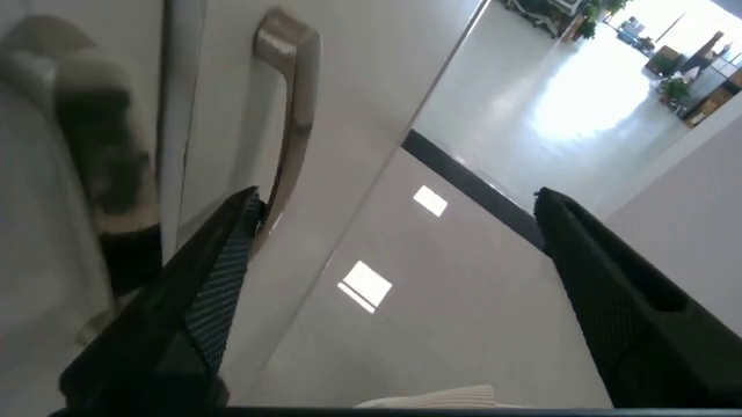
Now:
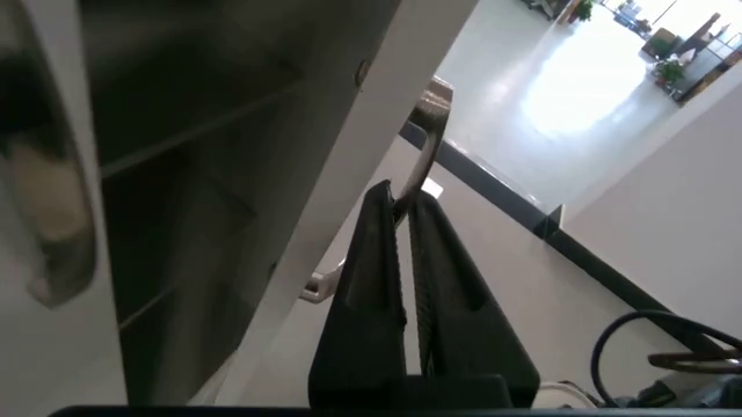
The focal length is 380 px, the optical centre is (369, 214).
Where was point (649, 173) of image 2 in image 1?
[659, 192]
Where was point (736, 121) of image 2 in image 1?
out of view
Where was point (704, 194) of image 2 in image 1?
[715, 214]
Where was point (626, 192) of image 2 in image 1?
[636, 212]
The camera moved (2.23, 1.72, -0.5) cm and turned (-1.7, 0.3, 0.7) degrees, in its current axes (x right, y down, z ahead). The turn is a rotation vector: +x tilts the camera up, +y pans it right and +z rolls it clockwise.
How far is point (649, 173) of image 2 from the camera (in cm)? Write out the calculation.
In image 1: (659, 192)
Lens distortion: small
With the camera's turn undone = (659, 192) rotated by (1.7, -0.3, -0.7) degrees = (656, 177)
Disparity in x = 656 - 649 = 7 px, too small to triangulate
Depth by eye ≈ 124.0 cm
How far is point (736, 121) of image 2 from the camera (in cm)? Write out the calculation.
In image 1: out of view, so can't triangulate
Depth by eye ≈ 107.9 cm
